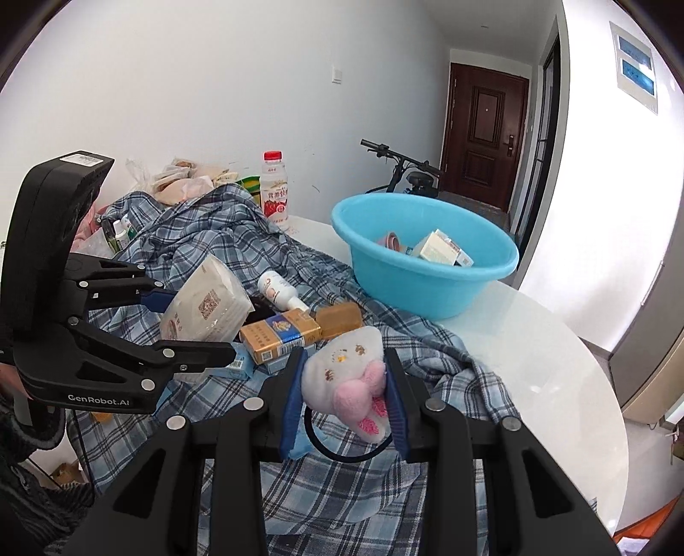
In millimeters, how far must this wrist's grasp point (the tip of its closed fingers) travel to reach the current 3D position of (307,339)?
177

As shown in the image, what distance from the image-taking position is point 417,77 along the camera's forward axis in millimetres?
1895

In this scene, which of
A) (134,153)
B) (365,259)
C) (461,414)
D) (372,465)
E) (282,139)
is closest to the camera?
(461,414)

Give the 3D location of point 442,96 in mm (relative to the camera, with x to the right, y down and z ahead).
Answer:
(1399, -2625, 2710)

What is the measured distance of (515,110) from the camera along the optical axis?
2.463m

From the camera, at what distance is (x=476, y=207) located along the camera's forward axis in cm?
339.4

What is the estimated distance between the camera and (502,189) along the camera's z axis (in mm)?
3221

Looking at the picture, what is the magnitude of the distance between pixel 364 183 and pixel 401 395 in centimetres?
194.2

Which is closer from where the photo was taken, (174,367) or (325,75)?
(174,367)

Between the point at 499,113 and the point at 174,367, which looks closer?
the point at 174,367

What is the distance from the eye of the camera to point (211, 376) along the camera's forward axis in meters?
0.279

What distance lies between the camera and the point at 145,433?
0.198 m

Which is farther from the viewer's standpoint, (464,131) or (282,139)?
(464,131)

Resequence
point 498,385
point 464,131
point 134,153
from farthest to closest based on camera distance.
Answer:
point 464,131 > point 134,153 > point 498,385

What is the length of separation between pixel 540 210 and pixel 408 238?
139.1 centimetres

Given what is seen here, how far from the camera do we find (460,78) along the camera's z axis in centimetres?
265.3

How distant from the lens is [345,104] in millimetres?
1286

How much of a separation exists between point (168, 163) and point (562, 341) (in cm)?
112.6

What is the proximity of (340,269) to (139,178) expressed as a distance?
0.616m

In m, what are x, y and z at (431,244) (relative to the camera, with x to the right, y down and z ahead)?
(0.139, -0.064, 0.383)

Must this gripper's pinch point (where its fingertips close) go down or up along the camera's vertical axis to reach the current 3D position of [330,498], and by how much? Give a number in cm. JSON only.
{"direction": "down", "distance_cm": 15.2}

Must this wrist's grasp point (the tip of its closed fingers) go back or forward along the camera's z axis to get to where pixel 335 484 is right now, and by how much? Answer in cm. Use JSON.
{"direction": "forward", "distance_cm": 6.1}

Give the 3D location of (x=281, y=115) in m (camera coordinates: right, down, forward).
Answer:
(-0.264, -0.761, 0.964)

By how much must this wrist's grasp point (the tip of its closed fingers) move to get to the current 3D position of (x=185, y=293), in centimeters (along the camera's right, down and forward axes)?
(-10.5, -3.2, 2.6)

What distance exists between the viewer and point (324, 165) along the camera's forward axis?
137.8 centimetres

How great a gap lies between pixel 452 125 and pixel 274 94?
3.426 metres

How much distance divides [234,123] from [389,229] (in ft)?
2.515
